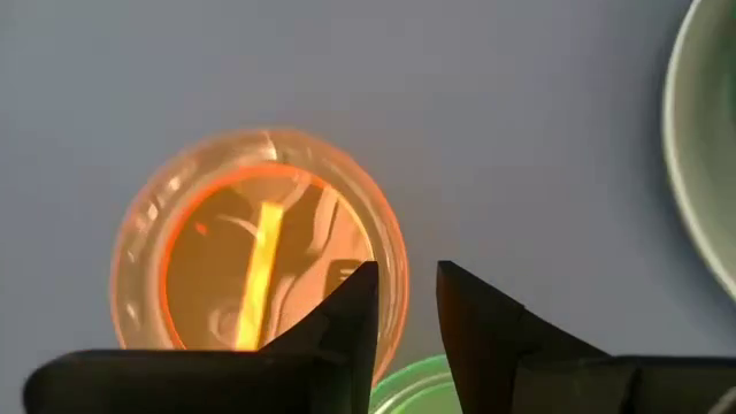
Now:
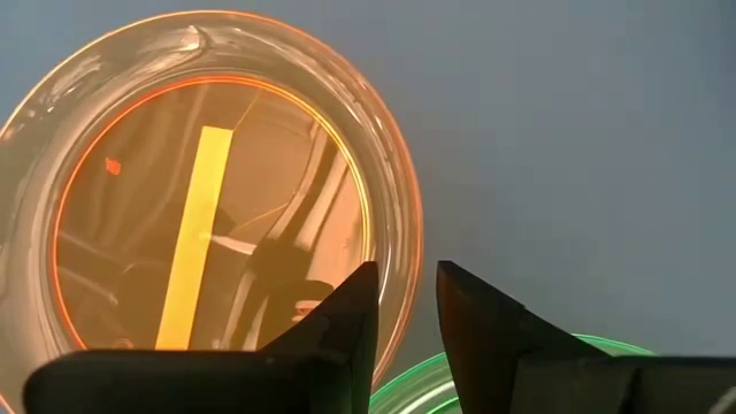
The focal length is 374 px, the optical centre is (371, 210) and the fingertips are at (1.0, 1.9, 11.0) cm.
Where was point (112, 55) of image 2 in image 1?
[201, 160]
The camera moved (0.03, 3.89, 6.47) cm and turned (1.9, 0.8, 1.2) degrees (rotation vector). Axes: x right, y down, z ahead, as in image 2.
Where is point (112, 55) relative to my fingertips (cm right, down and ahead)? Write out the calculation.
Match in image 1: (201, 160)
Lens distortion: small
Without the rotation = (201, 160) rotated by (-1.9, -0.8, -1.2) degrees = (194, 176)
Shift in y = 176 − 55 = 121 px
Pixels from centre = 176 − 210 = -34 px
Depth = (focal length × move down − pixels from centre × move ahead) / shift = (374 × 3.89 − (-34) × 6.47) / 121 = (1454.86 − (-219.98)) / 121 = 1674.84 / 121 = 13.8 cm
Right of the camera ≈ -9.7 cm
Down from the camera ≈ -5.8 cm
Offset = (right, down, depth) − fingertips = (-9.7, -5.8, 13.8) − (1.0, 1.9, 11.0) = (-10.7, -7.7, 2.8) cm
Between the fingers? no
